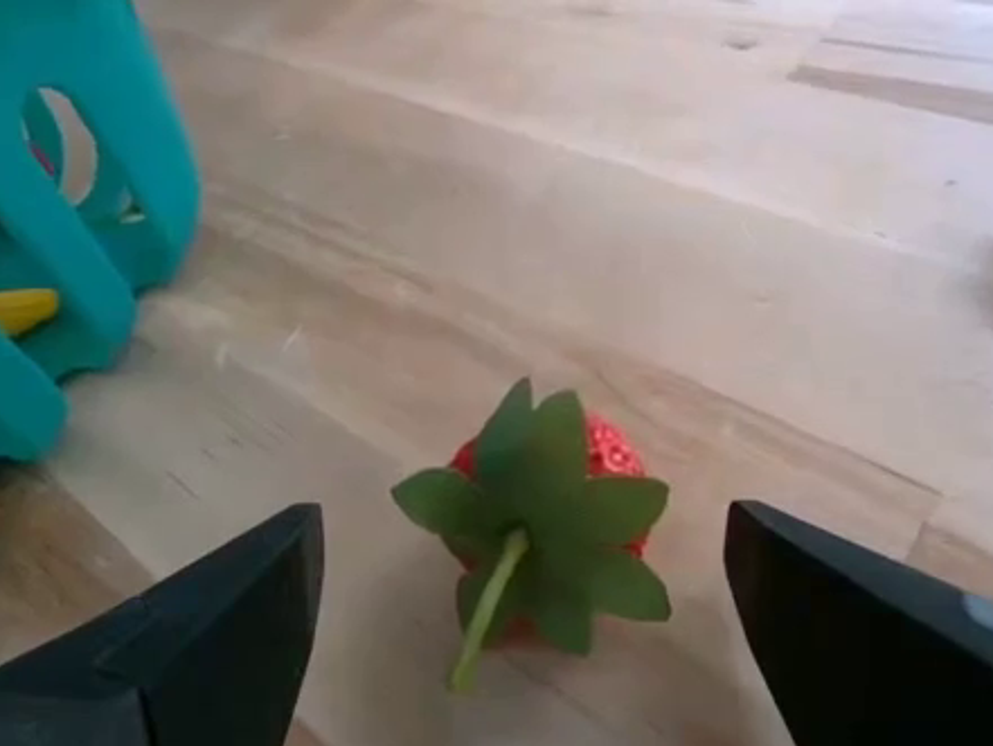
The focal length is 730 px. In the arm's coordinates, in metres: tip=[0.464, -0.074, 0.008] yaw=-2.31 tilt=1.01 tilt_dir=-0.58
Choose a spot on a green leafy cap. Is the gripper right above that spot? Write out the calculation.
Green leafy cap: pixel (534, 530)
Spot straight below the gripper: (536, 531)
Gap right in the image ≈ 0.002 m
Gap up in the image ≈ -0.005 m
Image right, in the arm's axes = (cos(yaw), sin(yaw)) = (cos(-2.31), sin(-2.31)) = (-0.674, -0.739)
Image up, in the arm's axes = (-sin(yaw), cos(yaw)) = (0.739, -0.674)
Move = gap right * image right + gap up * image up = 0.002 * (-0.674, -0.739) + (-0.005) * (0.739, -0.674) = (-0.005, 0.002) m
New position = tip + move = (0.464, -0.074) + (-0.005, 0.002) = (0.459, -0.072) m
Length of the move = sqrt((-0.005)^2 + 0.002^2) = 0.005 m
Lined up (within 0.02 m)? 0.005 < 0.02, so yes
